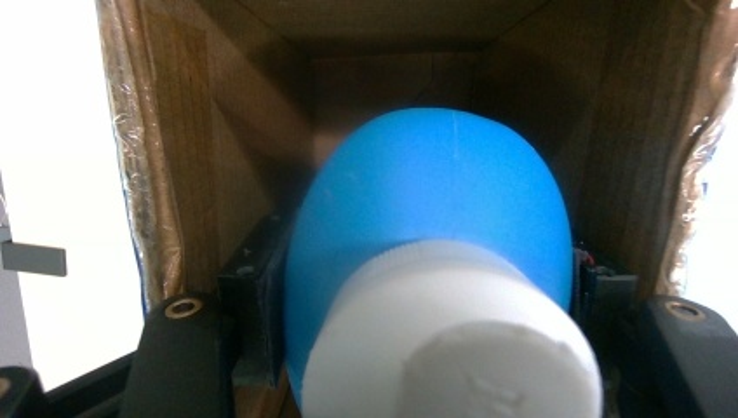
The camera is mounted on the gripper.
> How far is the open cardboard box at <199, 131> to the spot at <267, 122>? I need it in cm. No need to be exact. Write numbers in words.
five centimetres
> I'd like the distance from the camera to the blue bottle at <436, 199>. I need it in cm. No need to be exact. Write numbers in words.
seven centimetres
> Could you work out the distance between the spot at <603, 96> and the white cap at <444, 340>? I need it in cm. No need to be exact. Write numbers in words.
six centimetres
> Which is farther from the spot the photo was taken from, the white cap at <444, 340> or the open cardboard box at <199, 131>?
the open cardboard box
